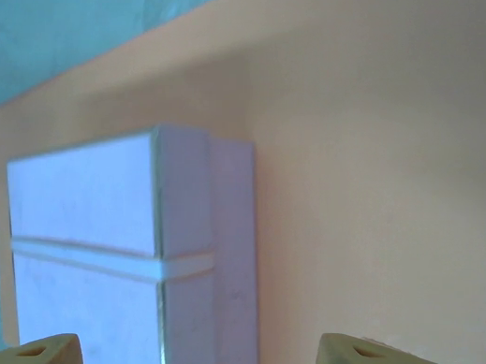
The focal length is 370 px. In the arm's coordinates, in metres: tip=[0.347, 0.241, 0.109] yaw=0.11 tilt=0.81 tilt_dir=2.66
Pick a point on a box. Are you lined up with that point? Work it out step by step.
Box: at (87, 276)
Going straight down, the gripper lands at: (343, 284)
Gap right in the picture ~ -0.099 m
Gap up in the picture ~ 0.001 m
Picture right, in the arm's axes = (cos(yaw), sin(yaw)) = (cos(0.11), sin(0.11)) = (0.994, 0.110)
Picture up, in the arm's axes = (-sin(yaw), cos(yaw)) = (-0.110, 0.994)
Move = gap right * picture right + gap up * picture up = -0.099 * (0.994, 0.110) + 0.001 * (-0.110, 0.994) = (-0.099, -0.010) m
Target = tip + move = (0.347, 0.241) + (-0.099, -0.010) = (0.248, 0.231) m
Distance to move = sqrt((-0.099)**2 + (-0.010)**2) = 0.100 m
Lined up (within 0.02 m)? 0.100 >= 0.02, so no
